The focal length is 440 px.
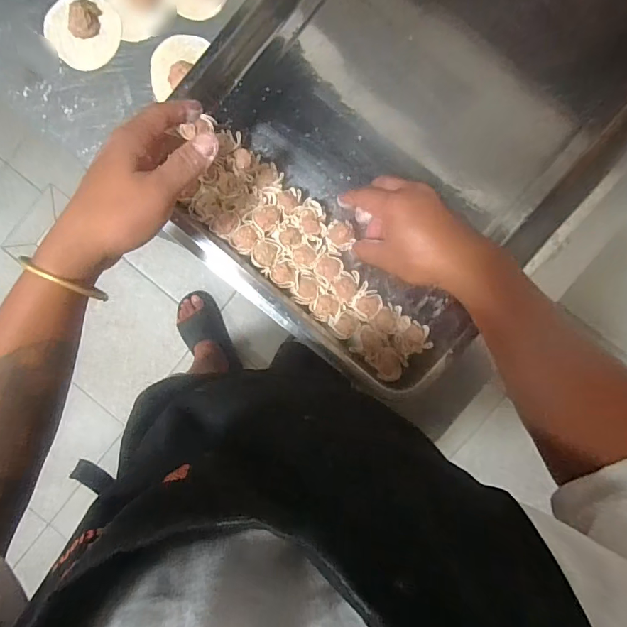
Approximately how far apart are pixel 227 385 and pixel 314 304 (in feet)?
1.027

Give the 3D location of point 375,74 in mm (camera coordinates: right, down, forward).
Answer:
(115, -484, 923)

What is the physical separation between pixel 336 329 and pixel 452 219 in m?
0.152

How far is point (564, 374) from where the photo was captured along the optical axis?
38.7cm

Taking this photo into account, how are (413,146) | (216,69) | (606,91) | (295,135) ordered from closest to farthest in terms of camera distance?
1. (216,69)
2. (295,135)
3. (606,91)
4. (413,146)

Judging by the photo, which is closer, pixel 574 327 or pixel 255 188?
pixel 574 327

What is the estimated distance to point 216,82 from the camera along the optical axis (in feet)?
1.480

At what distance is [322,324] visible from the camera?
1.582 feet

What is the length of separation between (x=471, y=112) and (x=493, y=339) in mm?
634

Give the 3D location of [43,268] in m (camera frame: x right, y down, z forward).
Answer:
(-0.180, -0.030, 0.270)

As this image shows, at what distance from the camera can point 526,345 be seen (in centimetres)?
40.0

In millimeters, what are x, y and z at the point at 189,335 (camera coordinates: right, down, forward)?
(-368, 63, 1251)

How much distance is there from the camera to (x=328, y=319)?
1.567 ft

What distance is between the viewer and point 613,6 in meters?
0.563

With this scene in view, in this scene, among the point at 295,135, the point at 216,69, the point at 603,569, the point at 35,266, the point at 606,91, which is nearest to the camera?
the point at 603,569

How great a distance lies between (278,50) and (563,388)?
0.424 metres

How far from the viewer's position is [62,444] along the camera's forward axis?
1.243 meters

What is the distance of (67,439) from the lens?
49.36 inches

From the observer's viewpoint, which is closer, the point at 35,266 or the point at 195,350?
the point at 35,266

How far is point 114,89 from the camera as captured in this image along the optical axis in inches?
18.43

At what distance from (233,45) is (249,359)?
97.6 cm

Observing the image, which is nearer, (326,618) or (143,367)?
(326,618)

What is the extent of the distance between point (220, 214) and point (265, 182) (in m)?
0.059
